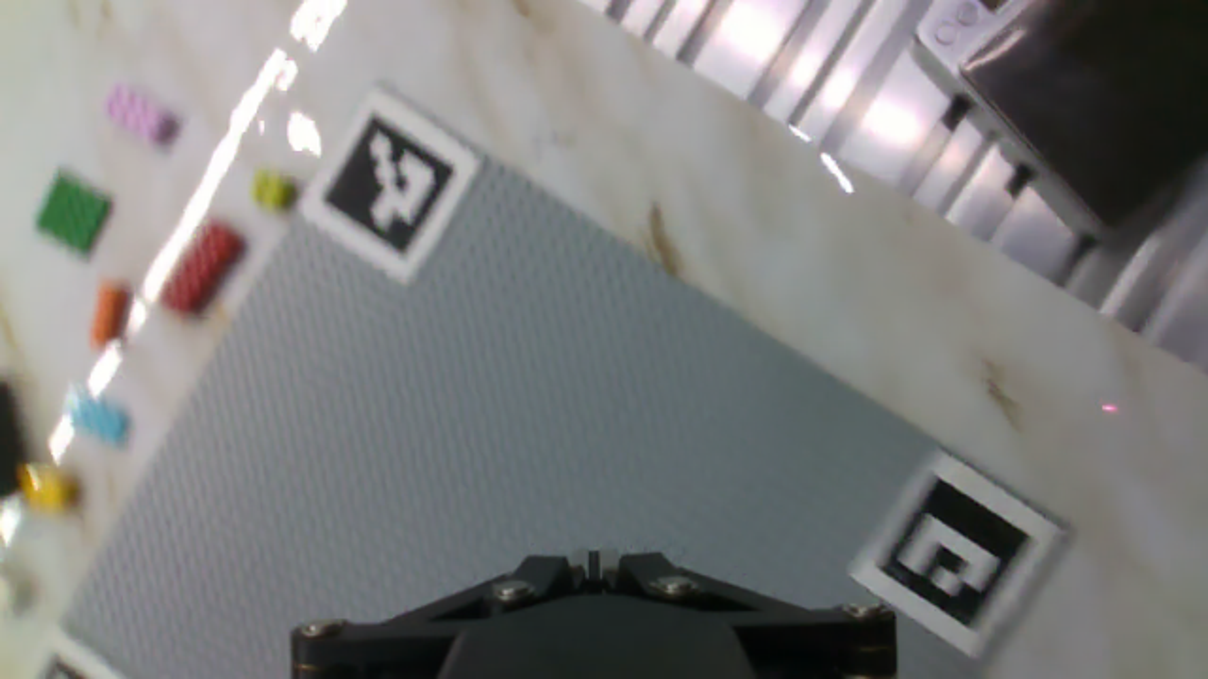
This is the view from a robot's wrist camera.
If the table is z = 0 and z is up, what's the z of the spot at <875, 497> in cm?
~0.0 cm.
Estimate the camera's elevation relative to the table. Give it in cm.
~40.4 cm.
